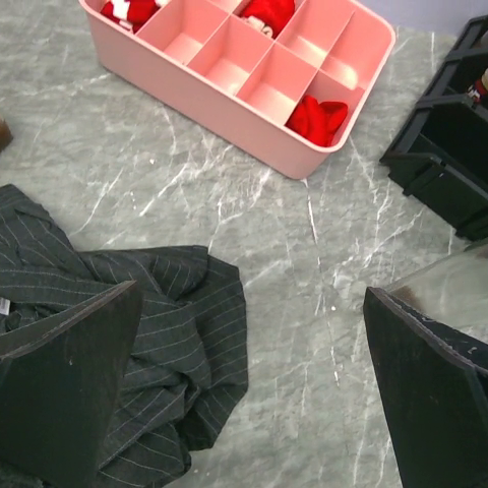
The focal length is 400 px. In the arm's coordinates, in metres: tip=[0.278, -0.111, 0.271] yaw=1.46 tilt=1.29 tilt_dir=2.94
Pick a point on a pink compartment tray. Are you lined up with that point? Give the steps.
Pink compartment tray: at (232, 78)
Where the gripper would land if lowered straight down: (194, 352)
Offset right in the picture ~ 0.028 m
Offset up in the picture ~ 0.344 m
Picture right, in the arm's axes = (cos(yaw), sin(yaw)) = (cos(1.46), sin(1.46)) = (0.111, 0.994)
Picture up, in the arm's axes = (-sin(yaw), cos(yaw)) = (-0.994, 0.111)
Move = offset right * picture right + offset up * picture up = 0.028 * (0.111, 0.994) + 0.344 * (-0.994, 0.111) = (-0.339, 0.066) m
Goal = tip + move = (0.278, -0.111) + (-0.339, 0.066) = (-0.061, -0.045) m
Distance to move = sqrt((-0.339)**2 + 0.066**2) = 0.345 m
Lined up (within 0.02 m)? 0.345 >= 0.02, so no
